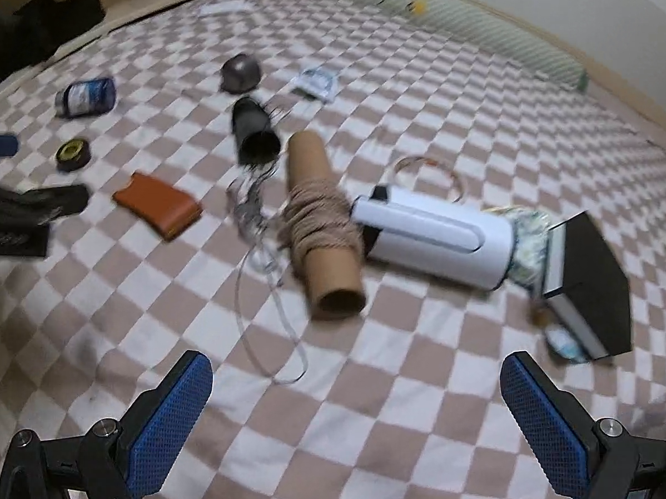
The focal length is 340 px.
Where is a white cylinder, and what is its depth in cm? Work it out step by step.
Position in the image: (424, 233)
Endpoints: (421, 271), (441, 200)
Size in the image = sqrt((441 - 421)**2 + (271 - 200)**2) = 74 px
Physical size ~ 6.1 cm
Distance from the camera = focal length * physical size / size in the image = 340 * 6.1 / 74 = 28.0 cm
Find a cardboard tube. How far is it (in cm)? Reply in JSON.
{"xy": [331, 275], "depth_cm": 23.3}
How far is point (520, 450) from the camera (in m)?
0.213
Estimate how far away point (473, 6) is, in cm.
73.1
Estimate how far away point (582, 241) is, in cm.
26.1
